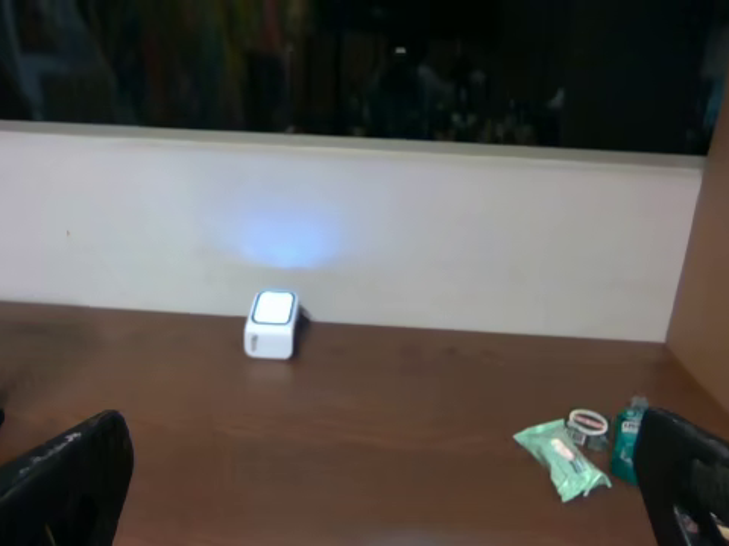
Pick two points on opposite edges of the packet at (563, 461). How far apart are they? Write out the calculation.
Physical size ≈ 11.3 cm
Edge pixels: (536, 426), (588, 493)
Apparent size = √((588 − 536)² + (493 − 426)²) = 85 px
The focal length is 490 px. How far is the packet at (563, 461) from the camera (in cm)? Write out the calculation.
Distance = focal length × physical size / apparent size = 490 × 11.3 / 85 = 65.1 cm
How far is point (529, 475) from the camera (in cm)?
68.6
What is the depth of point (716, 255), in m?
0.871
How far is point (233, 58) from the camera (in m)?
0.882
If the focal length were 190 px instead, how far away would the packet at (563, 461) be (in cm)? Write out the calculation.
Distance = focal length × physical size / apparent size = 190 × 11.3 / 85 = 25.3 cm
